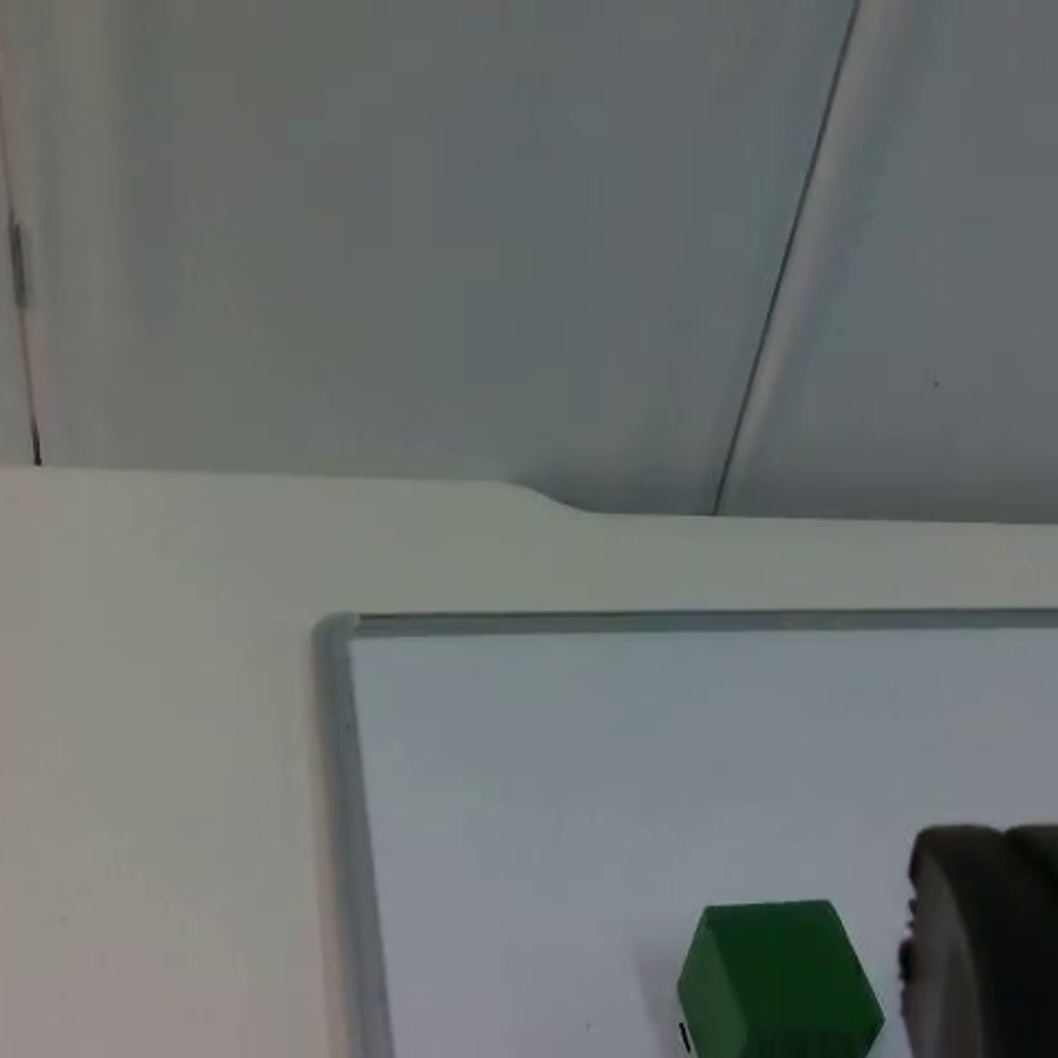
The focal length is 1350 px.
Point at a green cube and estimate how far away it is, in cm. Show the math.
Location: (776, 979)
Edge pixels: (677, 978), (867, 978)
Size in pixels = 867 - 677 = 190 px
True size ≈ 6.9 cm
Distance from the camera = focal length · true size / size in pixels = 1350 · 6.9 / 190 = 49.0 cm
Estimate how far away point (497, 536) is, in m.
0.736
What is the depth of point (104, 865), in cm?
52.7
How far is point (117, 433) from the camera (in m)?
0.730
